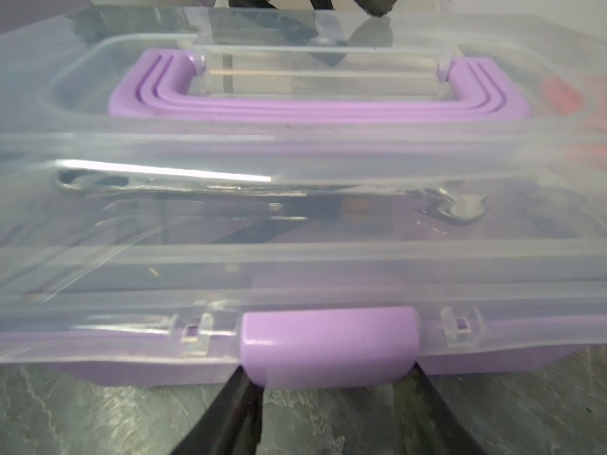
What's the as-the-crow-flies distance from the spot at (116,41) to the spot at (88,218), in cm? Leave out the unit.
7.4

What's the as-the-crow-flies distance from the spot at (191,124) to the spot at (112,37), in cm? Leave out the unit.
7.4

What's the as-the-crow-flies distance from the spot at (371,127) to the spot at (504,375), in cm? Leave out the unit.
16.3

